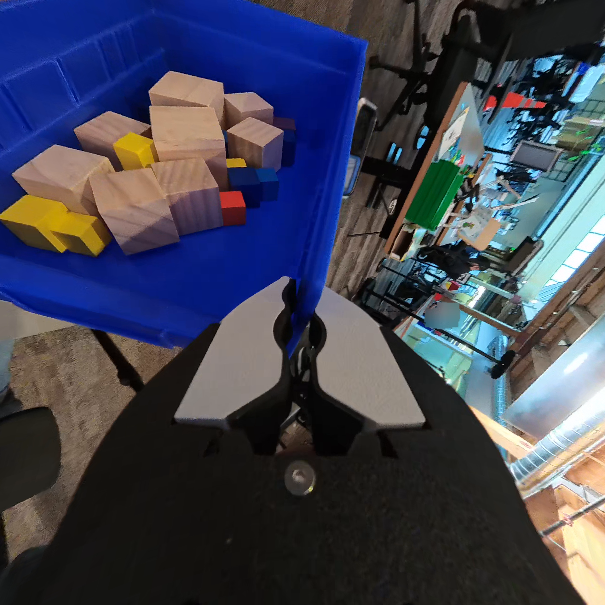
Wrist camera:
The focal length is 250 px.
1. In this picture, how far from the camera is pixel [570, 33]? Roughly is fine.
Relative to the camera, pixel [570, 33] sits at a depth of 128 centimeters.
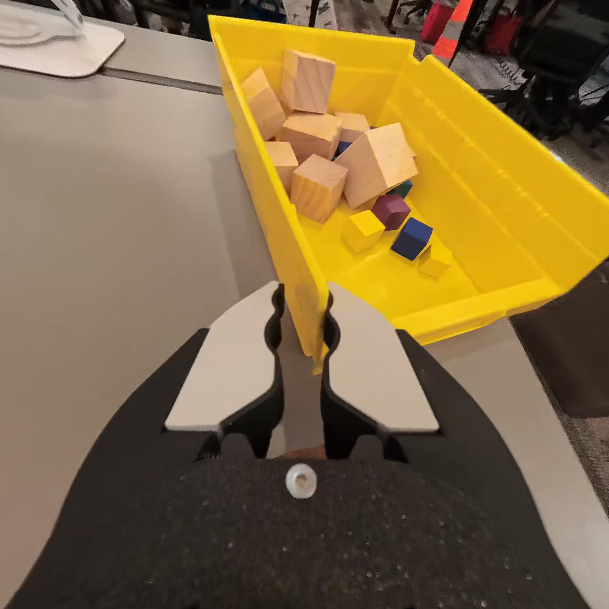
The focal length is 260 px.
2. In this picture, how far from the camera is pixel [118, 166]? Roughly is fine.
Relative to the camera, pixel [118, 166] sits at a depth of 25 centimeters.
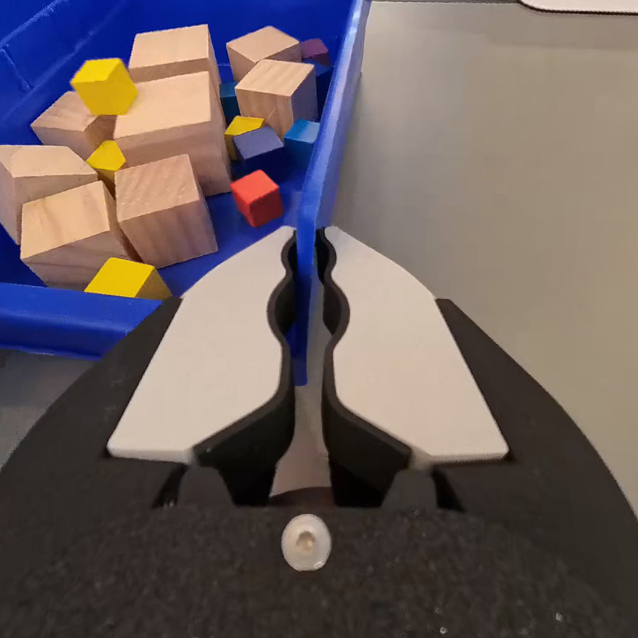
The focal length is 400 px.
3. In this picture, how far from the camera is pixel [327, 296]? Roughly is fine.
Relative to the camera, pixel [327, 296] sits at a depth of 10 centimeters.
